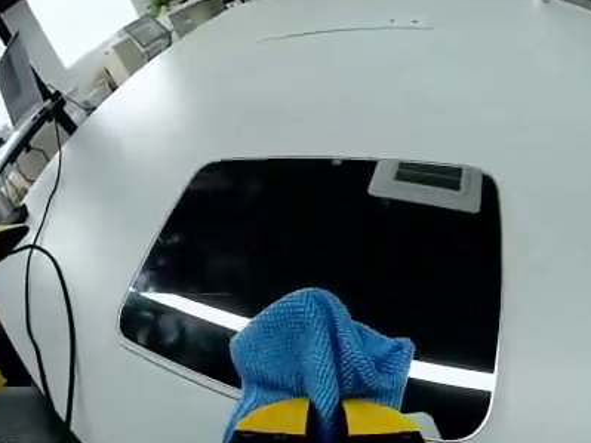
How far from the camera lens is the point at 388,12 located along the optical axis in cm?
46.0

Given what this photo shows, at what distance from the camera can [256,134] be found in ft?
0.905

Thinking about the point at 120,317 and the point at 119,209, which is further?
the point at 119,209

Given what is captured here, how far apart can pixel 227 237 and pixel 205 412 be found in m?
0.109

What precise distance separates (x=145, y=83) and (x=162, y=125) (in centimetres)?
31.9

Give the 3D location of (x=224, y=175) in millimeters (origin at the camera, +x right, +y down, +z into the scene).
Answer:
(-57, -37, 243)

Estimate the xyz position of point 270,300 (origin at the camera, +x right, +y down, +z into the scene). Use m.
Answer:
(-0.014, 0.041, 0.161)

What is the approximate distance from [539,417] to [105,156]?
523 millimetres

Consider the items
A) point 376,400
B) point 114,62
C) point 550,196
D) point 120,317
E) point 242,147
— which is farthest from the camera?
point 114,62

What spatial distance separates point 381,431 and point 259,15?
89.5 centimetres

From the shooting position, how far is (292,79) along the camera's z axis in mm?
338

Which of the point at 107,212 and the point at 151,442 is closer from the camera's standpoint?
the point at 151,442

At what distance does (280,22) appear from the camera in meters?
0.572

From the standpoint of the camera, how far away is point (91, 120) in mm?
590

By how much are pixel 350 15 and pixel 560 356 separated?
0.598 metres

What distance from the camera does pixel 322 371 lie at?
0.325ft

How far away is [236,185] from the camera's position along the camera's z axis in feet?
0.755

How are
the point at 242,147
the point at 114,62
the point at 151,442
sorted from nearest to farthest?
the point at 151,442 < the point at 242,147 < the point at 114,62

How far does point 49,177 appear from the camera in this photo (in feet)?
1.525

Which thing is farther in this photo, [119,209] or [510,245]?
[119,209]

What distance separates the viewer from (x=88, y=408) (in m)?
0.152

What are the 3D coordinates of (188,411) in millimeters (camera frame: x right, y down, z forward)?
(-59, 99, 137)

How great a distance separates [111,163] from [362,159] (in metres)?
0.327
